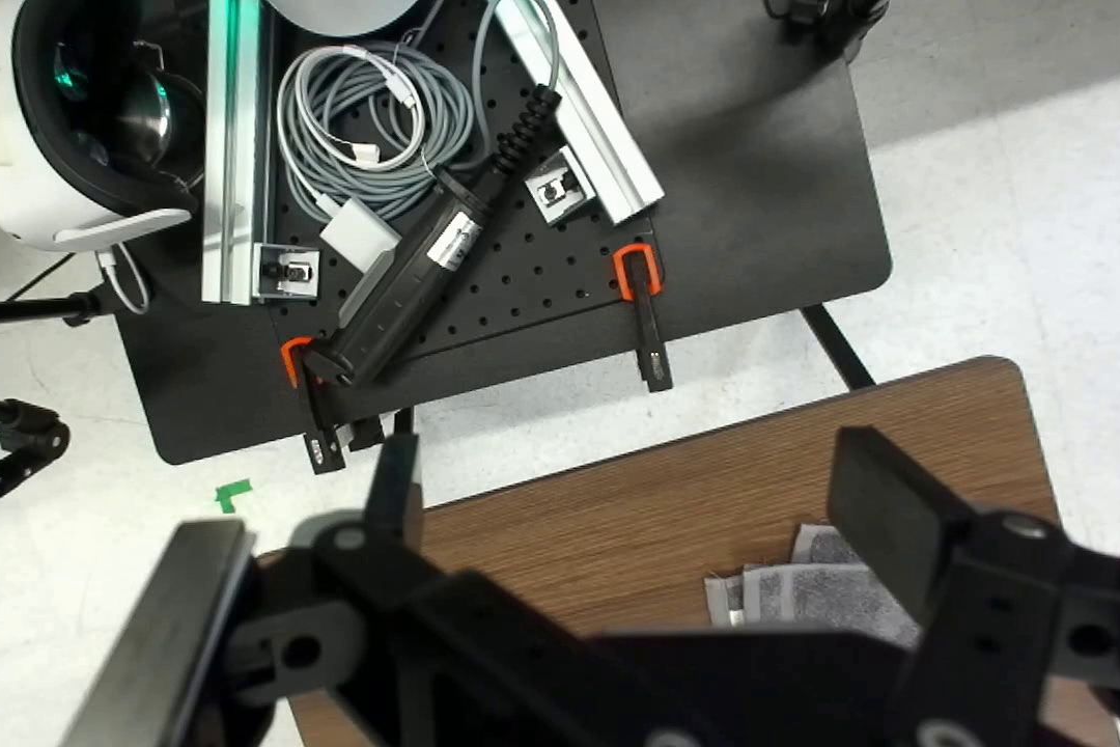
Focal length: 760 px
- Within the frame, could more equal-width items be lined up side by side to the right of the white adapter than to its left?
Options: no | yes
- yes
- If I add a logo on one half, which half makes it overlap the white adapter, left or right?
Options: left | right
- left
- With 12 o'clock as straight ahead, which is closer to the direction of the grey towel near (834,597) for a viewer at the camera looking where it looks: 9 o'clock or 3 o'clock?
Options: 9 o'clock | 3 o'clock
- 3 o'clock
